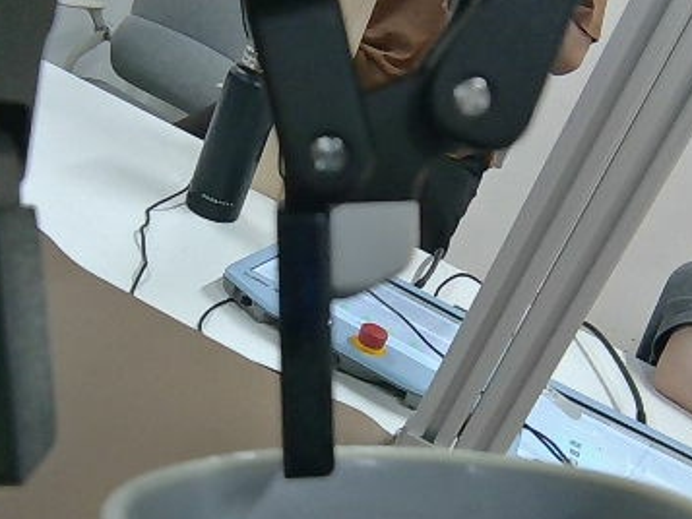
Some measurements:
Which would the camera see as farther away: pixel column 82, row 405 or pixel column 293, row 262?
Pixel column 82, row 405
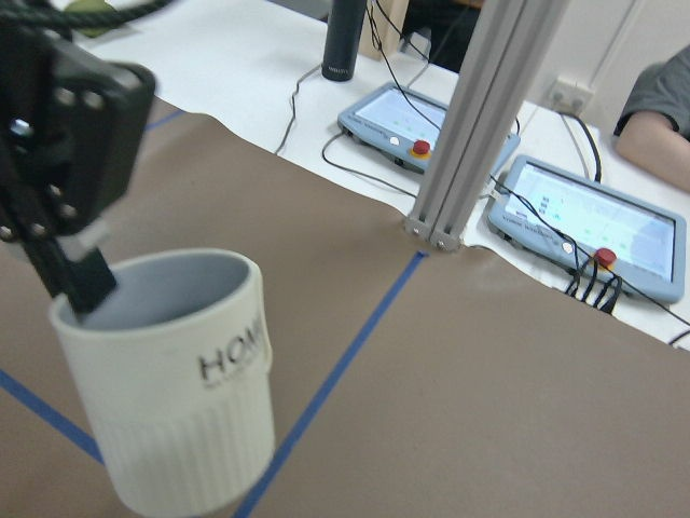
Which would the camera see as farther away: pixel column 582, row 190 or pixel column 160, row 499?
Pixel column 582, row 190
